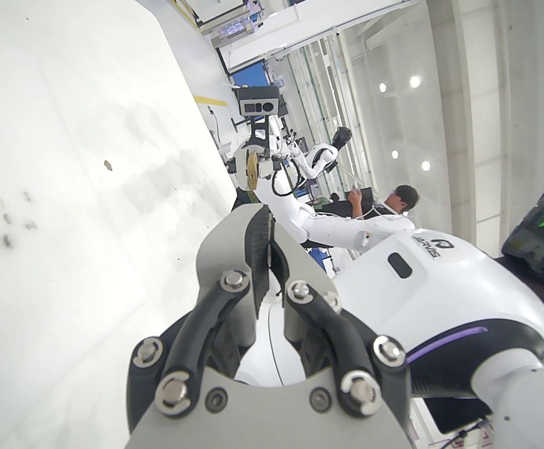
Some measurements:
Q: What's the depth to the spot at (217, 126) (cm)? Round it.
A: 359 centimeters
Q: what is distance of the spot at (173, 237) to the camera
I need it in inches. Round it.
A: 16 inches
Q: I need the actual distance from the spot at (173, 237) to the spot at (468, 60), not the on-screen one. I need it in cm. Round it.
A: 420 centimeters
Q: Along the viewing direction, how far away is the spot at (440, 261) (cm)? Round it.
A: 37 centimeters
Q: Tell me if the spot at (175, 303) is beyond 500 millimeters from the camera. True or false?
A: false
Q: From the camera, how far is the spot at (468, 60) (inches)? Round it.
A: 114 inches
